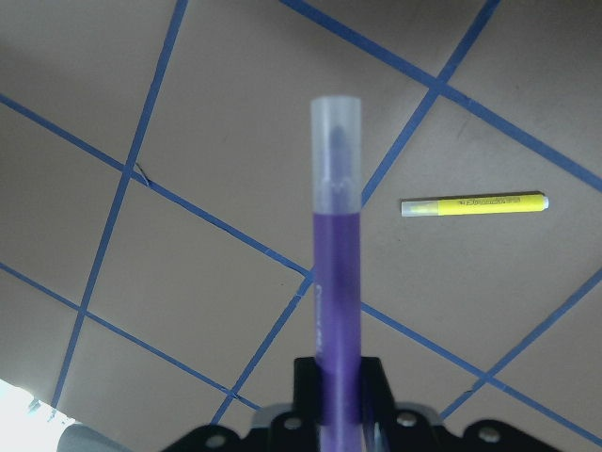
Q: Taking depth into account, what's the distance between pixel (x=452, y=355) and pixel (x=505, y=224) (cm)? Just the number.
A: 17.3
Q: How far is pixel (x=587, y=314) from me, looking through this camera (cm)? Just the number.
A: 45.0
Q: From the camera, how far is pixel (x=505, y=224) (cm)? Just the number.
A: 42.7
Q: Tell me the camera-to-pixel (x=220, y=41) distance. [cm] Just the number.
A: 40.8
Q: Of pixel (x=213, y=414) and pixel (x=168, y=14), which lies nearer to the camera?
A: pixel (x=168, y=14)
